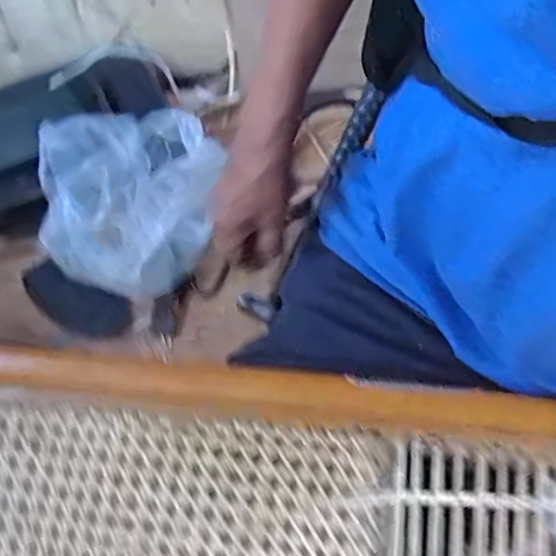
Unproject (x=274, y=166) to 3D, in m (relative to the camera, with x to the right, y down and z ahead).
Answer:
(-0.002, -0.084, 0.403)

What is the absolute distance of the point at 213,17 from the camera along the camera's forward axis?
633mm

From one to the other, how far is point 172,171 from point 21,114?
19.1 centimetres

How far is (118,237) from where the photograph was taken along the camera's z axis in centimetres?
48.9

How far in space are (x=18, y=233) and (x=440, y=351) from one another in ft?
1.371

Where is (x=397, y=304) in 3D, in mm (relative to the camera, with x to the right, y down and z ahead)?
(87, 20, 390)

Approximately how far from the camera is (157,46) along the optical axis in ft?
2.096

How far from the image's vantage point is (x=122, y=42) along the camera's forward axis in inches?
24.64

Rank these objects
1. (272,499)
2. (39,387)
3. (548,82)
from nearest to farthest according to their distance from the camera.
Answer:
(548,82)
(272,499)
(39,387)

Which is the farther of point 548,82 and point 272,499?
point 272,499

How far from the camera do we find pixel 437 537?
33.6 centimetres

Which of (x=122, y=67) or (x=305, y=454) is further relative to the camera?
(x=122, y=67)

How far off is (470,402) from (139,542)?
0.785ft

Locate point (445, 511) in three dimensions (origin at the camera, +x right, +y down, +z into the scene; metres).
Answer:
(0.106, 0.148, 0.339)

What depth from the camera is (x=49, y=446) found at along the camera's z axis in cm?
37.6

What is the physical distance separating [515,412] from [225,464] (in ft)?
0.639

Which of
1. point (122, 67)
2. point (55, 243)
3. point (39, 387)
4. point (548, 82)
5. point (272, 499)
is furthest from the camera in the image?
point (122, 67)

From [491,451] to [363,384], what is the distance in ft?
0.297

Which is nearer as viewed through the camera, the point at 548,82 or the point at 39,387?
the point at 548,82

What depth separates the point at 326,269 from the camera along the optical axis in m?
0.426

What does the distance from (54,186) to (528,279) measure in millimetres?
414

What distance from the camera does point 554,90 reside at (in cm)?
20.0

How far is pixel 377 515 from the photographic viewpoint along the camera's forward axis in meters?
0.342
